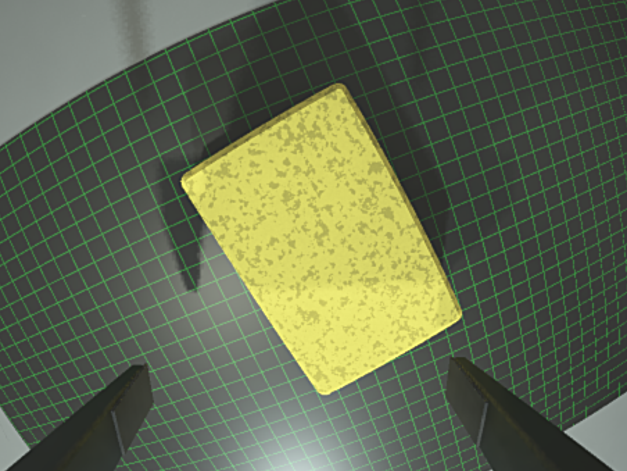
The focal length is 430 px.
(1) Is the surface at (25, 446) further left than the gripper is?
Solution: Yes.
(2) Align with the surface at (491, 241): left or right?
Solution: Horizontally, the surface at (491, 241) is offset from the gripper to the right.
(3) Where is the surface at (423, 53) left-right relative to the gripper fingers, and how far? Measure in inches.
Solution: To line the gripper up with the surface at (423, 53), it needs to move 1.9 inches right.
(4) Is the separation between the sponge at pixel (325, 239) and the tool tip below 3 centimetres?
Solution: No.
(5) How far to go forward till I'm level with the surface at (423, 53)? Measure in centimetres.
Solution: The approach depth from the fingertips to the surface at (423, 53) is about 5.1 centimetres.
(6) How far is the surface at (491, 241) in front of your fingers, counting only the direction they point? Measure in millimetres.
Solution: The forward offset of the surface at (491, 241) from the gripper's fingertips along the tool axis is 55 millimetres.
